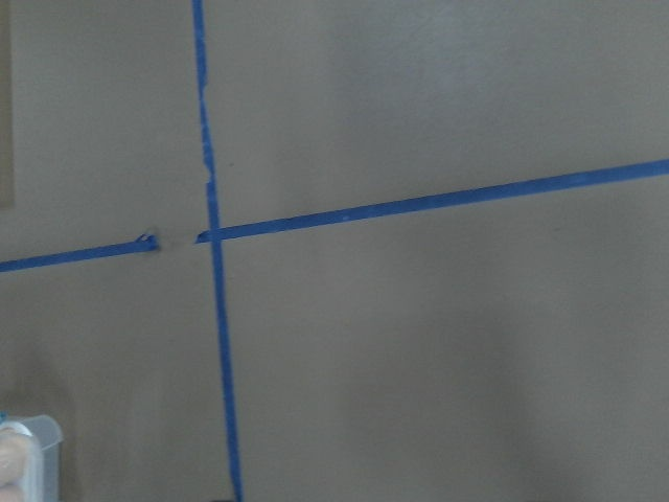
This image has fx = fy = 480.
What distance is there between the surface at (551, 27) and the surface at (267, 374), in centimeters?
30.9

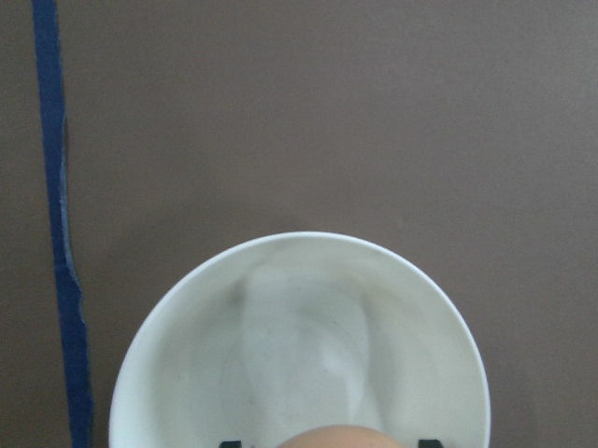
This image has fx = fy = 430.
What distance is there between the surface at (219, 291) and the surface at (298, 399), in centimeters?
5.5

